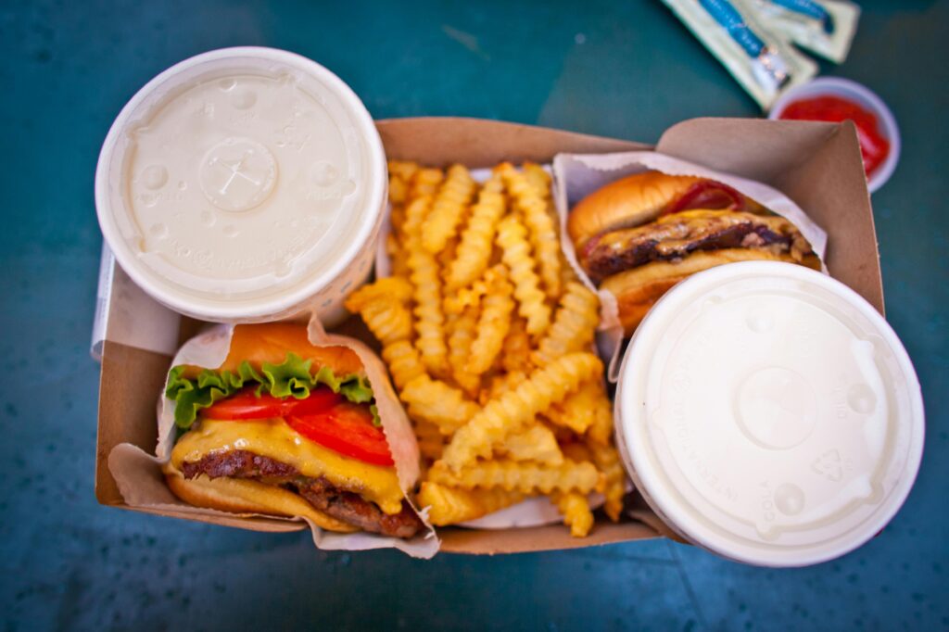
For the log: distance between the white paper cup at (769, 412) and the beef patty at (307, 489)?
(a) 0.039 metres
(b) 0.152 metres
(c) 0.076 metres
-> b
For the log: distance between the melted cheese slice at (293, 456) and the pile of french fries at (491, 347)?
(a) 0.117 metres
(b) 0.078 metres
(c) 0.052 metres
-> b
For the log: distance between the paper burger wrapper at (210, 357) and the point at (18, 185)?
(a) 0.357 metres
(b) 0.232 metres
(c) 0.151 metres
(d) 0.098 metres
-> c
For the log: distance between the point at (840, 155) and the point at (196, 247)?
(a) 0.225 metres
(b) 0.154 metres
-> a
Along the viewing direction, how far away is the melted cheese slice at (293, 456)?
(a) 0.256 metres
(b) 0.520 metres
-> a
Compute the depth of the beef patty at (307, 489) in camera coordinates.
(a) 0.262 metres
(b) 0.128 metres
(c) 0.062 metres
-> a
